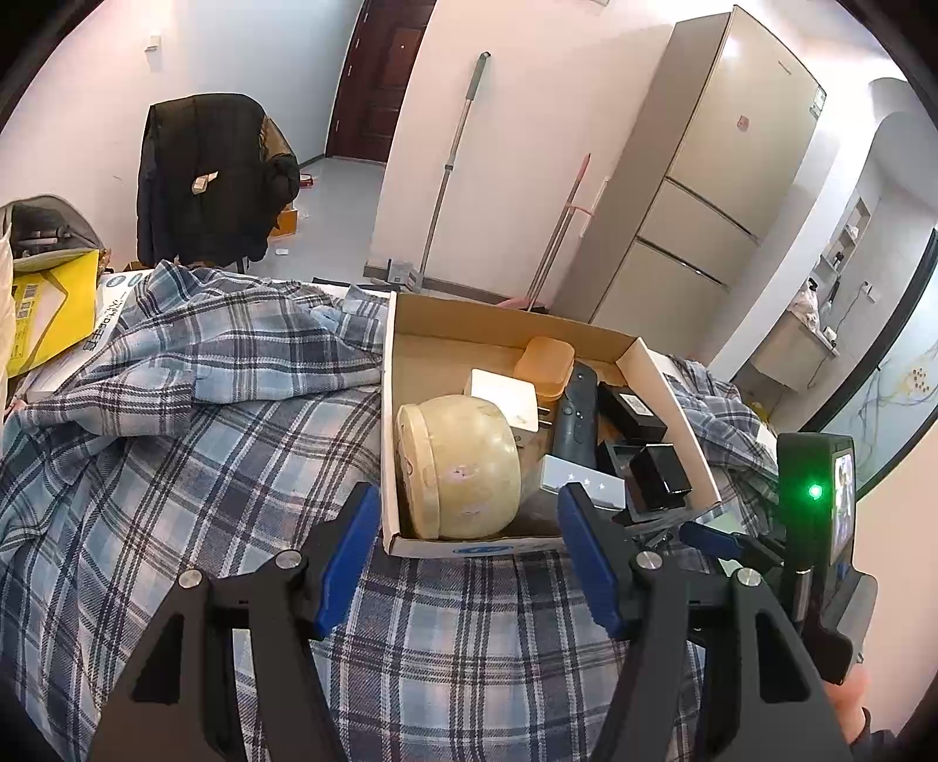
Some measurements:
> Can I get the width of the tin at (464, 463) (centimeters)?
Around 5.0 cm
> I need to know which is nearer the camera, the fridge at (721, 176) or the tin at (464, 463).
The tin
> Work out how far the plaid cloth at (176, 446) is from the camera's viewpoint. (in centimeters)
Around 17.0 cm
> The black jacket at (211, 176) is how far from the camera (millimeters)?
Around 803 mm
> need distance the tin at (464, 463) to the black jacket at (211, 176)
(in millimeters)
Around 1319 mm
